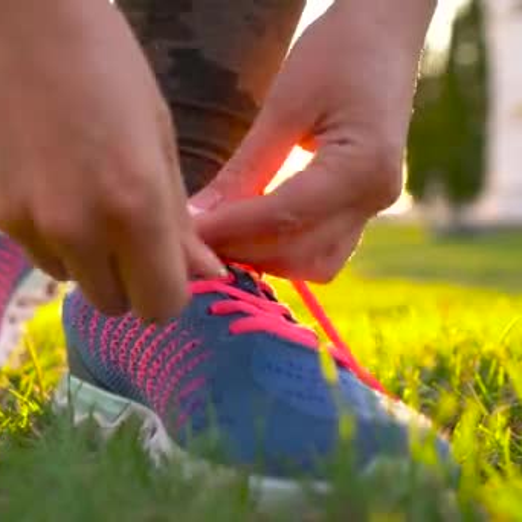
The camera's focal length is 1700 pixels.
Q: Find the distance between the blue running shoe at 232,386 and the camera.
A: Roughly 89.7 centimeters.
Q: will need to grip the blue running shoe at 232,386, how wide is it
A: Roughly 10.0 centimeters.
